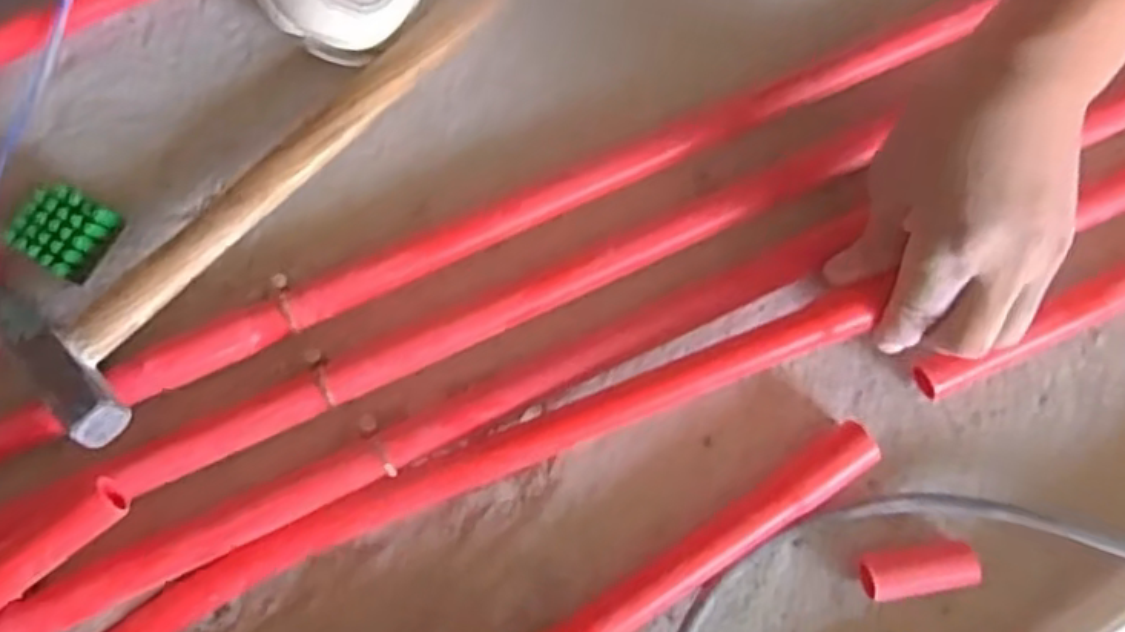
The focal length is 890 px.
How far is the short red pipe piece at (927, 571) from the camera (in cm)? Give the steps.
Endpoints: (859, 580), (979, 558)
Real size ~ 5.8 cm
Size in pixels = sqrt((979 - 859)**2 + (580 - 558)**2) = 122 px
Depth = focal length * real size / size in pixels = 890 * 5.8 / 122 = 42.3 cm
